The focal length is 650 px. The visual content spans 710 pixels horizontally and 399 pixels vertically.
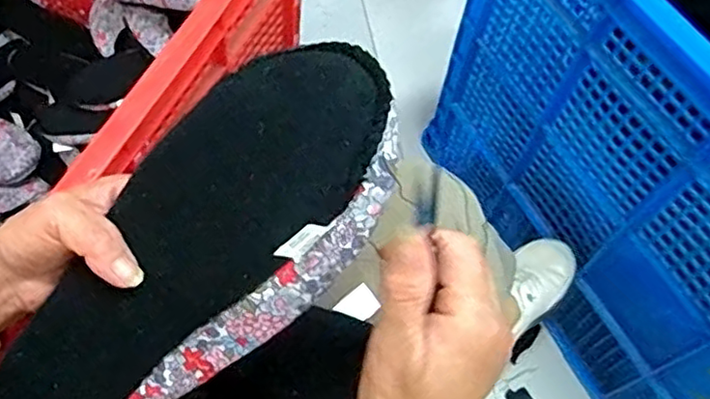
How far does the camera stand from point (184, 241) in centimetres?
30.0

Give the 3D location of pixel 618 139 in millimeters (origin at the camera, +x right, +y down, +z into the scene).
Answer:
(281, -66, 741)

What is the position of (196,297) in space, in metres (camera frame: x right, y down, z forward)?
(-0.076, 0.046, 0.302)

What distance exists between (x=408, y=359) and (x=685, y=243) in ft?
1.85

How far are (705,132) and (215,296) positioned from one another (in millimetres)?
527

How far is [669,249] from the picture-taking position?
0.76 metres

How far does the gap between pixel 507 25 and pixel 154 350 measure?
2.218 ft

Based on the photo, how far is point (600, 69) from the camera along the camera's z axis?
0.72m

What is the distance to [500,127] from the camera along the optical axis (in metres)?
0.95

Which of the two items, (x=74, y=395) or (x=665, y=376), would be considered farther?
(x=665, y=376)

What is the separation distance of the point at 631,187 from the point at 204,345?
1.941 feet

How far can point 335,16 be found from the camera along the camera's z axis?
133.1 centimetres

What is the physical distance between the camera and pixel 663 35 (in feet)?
2.13

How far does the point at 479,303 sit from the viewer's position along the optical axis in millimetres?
285

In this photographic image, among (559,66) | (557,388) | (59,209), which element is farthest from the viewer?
(557,388)

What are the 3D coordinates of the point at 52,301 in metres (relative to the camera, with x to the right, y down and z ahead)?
(-0.158, 0.053, 0.324)

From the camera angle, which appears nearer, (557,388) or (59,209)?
(59,209)

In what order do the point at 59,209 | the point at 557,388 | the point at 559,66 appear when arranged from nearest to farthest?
1. the point at 59,209
2. the point at 559,66
3. the point at 557,388

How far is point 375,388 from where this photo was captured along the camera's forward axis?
28.2cm

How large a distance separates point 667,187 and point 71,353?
0.61 m

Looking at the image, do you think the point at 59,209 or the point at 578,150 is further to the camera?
the point at 578,150

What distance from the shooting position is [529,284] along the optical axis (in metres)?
0.82

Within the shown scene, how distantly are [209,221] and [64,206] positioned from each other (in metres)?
0.07
